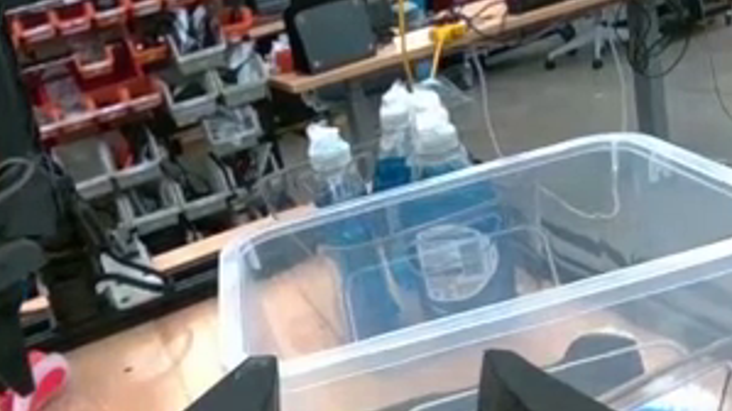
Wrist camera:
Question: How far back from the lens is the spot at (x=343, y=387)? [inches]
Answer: 12.3 in

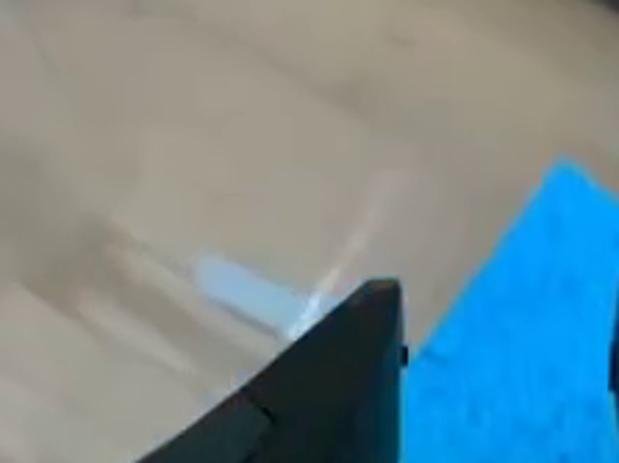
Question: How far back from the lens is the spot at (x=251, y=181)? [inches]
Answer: 8.7 in

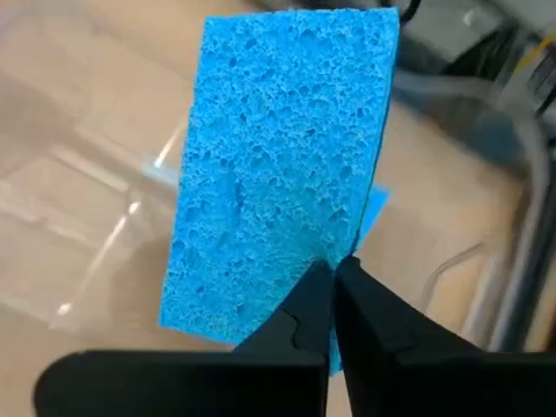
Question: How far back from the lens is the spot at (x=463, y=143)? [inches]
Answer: 9.3 in

